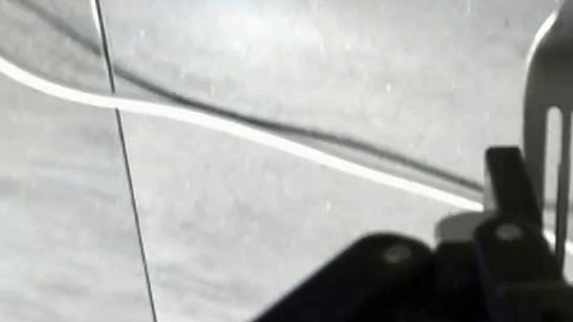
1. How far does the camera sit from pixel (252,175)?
612 millimeters
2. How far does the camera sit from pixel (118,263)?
840 millimeters
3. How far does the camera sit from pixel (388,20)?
428 millimeters
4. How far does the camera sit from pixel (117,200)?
714 millimeters
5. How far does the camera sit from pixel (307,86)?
499 millimeters
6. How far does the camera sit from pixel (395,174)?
552 millimeters
